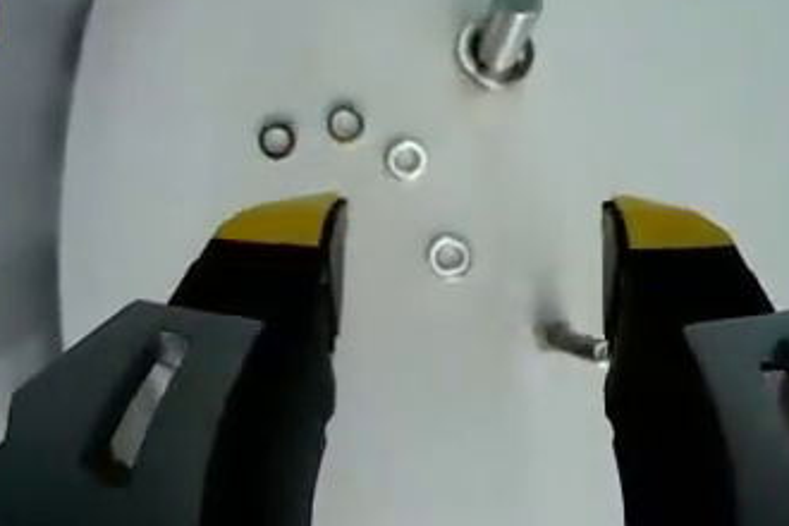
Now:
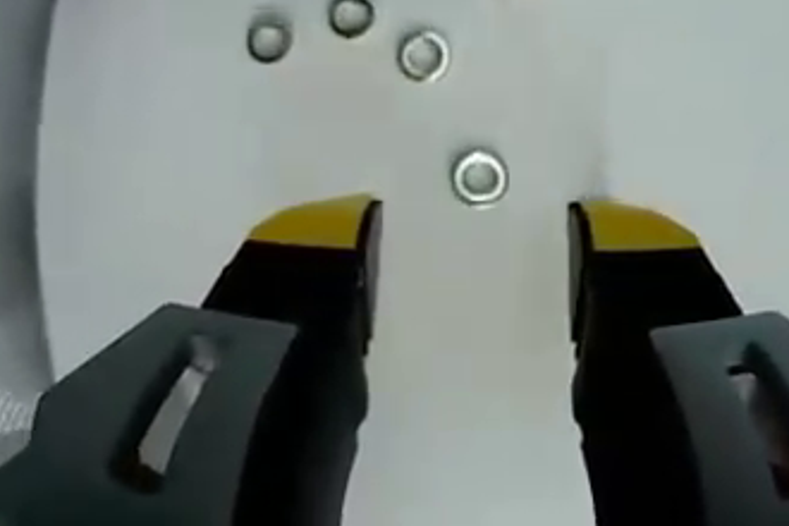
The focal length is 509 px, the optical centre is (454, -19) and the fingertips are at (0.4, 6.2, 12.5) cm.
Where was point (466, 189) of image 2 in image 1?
[438, 264]
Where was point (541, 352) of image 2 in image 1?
[506, 391]
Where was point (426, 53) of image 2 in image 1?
[408, 158]
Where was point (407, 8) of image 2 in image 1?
[392, 120]
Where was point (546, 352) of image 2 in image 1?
[511, 391]
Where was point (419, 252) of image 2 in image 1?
[397, 307]
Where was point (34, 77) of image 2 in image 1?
[55, 147]
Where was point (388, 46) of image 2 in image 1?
[376, 150]
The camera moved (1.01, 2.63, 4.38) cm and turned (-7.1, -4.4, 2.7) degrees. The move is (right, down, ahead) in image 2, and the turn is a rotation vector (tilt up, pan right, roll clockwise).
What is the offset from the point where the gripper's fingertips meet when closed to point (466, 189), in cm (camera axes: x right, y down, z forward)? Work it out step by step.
In image 1: (438, 264)
Lens distortion: large, but it mostly cancels out here
Corrected for the turn = (438, 264) rotated by (7.1, 4.4, -2.7) degrees = (488, 186)
Shift in x = 488 - 466 = 22 px
Pixels from centre = 488 - 454 = 34 px
Depth = (focal length × move right - pixels from centre × move ahead) / shift = (509 × 1.01 - 34 × 4.38) / 22 = (514.09 - 148.92) / 22 = 365.17 / 22 = 16.6 cm
Right of the camera ≈ 0.4 cm
Down from the camera ≈ 7.2 cm
From the fingertips = (right, down, depth) - fingertips = (0.4, 7.2, 16.6) - (0.4, 6.2, 12.5) = (0.0, 1.0, 4.1) cm
Between the fingers? no
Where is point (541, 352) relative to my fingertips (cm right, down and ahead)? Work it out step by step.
In image 1: (506, 391)
Lens distortion: too large to triangulate
Depth by eye ≈ 13.6 cm
Right of the camera ≈ 2.9 cm
Down from the camera ≈ 12.5 cm
From the fingertips = (right, down, depth) - fingertips = (2.9, 12.5, 13.6) - (0.4, 6.2, 12.5) = (2.5, 6.3, 1.1) cm
Between the fingers? no
